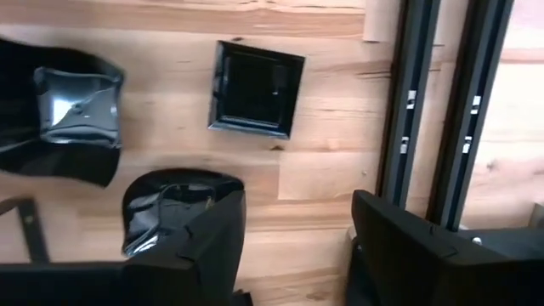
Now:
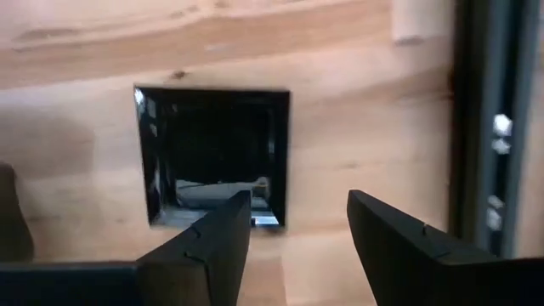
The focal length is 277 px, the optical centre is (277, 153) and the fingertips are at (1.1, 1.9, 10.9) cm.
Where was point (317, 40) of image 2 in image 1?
[321, 32]
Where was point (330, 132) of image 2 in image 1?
[321, 87]
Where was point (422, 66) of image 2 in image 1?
[377, 57]
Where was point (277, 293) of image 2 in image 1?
[273, 189]
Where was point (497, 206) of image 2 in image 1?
[406, 140]
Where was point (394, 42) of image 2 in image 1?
[363, 41]
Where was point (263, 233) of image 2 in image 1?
[272, 146]
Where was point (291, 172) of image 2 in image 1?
[297, 109]
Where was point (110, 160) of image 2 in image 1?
[182, 86]
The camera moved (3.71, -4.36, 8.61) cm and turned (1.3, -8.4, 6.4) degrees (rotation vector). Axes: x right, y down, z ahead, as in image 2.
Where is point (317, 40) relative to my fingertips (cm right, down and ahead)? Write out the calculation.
Match in image 1: (321, 32)
Lens distortion: small
Corrected for the turn = (321, 32) rotated by (-1.3, 8.4, -6.4) degrees = (349, 29)
Disparity in x = 349 - 317 = 32 px
Pixels from centre = 349 - 277 = 72 px
Depth = (focal length · move right - pixels from centre · move ahead) / disparity = (277 · 3.71 - 72 · 8.61) / 32 = (1027.67 - 619.92) / 32 = 407.75 / 32 = 12.7 cm
Right of the camera = (x - centre x) · depth / focal length = (317 - 277) · 12.7 / 277 = 1.8 cm
Down from the camera = (y - centre y) · depth / focal length = (40 - 153) · 12.7 / 277 = -5.2 cm
Offset = (right, down, depth) - fingertips = (1.8, -5.2, 12.7) - (1.1, 1.9, 10.9) = (0.7, -7.1, 1.8) cm
Between the fingers? no
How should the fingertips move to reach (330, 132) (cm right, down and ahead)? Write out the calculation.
Match in image 1: (321, 87)
Lens distortion: small
Corrected for the turn = (321, 87) rotated by (-1.3, 8.4, -6.4) degrees = (356, 85)
Disparity in y = 85 - 132 = -47 px
Pixels from centre = 85 - 153 = -68 px
Depth = (focal length · move down - pixels from centre · move ahead) / disparity = (277 · (-4.36) - (-68) · 8.61) / (-47) = (-1207.72 - (-585.48)) / (-47) = -622.24 / (-47) = 13.2 cm
Right of the camera = (x - centre x) · depth / focal length = (330 - 277) · 13.2 / 277 = 2.5 cm
Down from the camera = (y - centre y) · depth / focal length = (132 - 153) · 13.2 / 277 = -1.0 cm
Offset = (right, down, depth) - fingertips = (2.5, -1.0, 13.2) - (1.1, 1.9, 10.9) = (1.4, -2.9, 2.3) cm
Between the fingers? no
